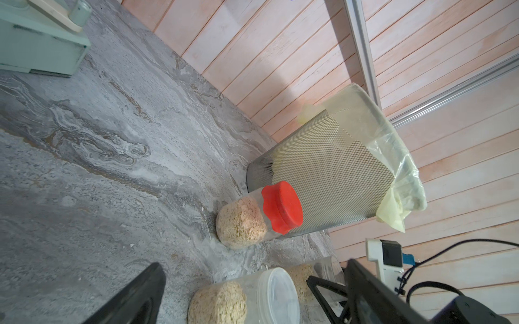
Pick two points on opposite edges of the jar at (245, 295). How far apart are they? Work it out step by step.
Real span ~ 12.3 cm
Endpoints: (193, 295), (297, 295)
Span in pixels = 297 - 193 = 104 px
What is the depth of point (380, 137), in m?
0.265
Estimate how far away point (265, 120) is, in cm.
70.6
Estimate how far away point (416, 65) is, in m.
0.624
